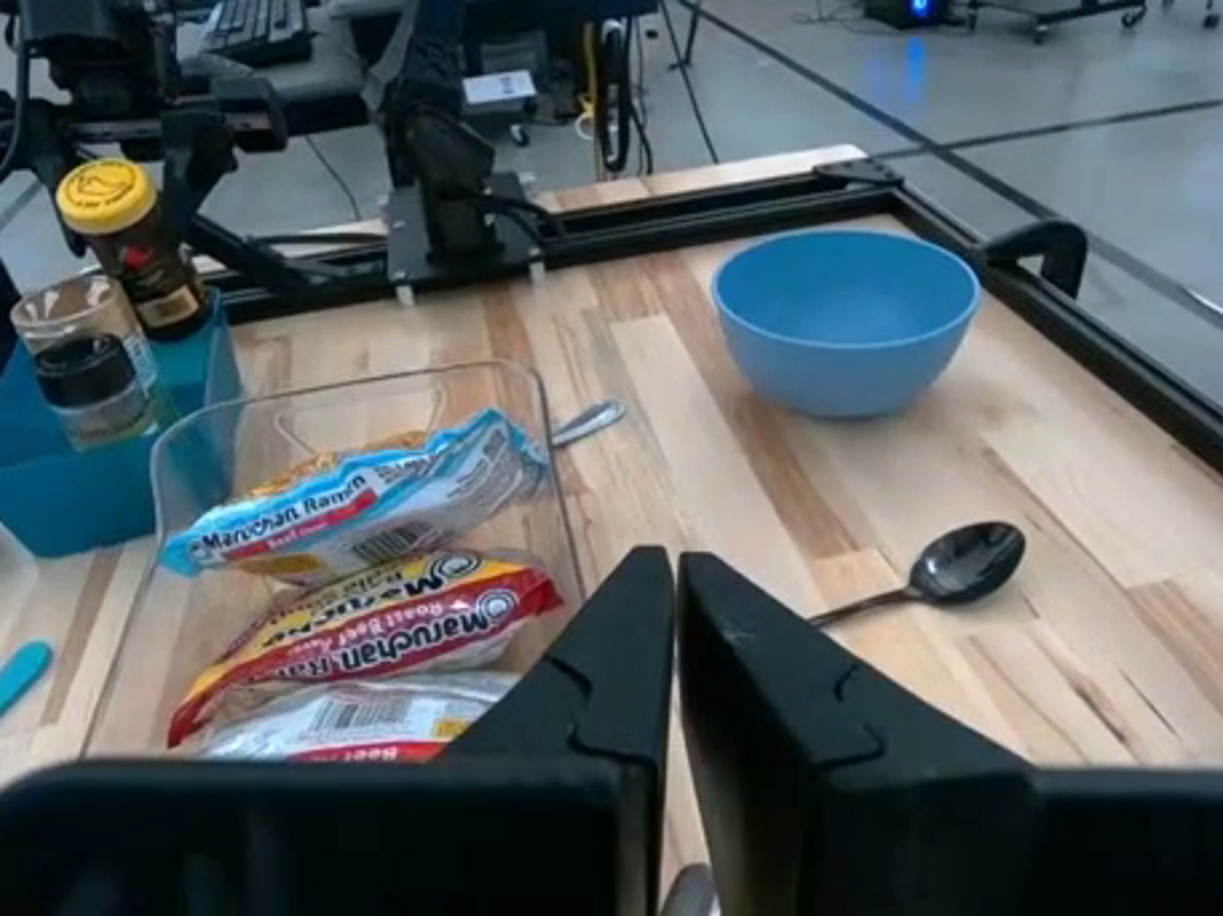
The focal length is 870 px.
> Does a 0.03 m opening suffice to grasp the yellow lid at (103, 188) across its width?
Nope
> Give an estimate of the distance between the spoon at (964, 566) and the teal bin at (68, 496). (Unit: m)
0.447 m
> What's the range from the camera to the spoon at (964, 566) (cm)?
39.0 cm
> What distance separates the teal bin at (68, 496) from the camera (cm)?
45.3 cm
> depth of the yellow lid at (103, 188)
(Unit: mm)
480 mm
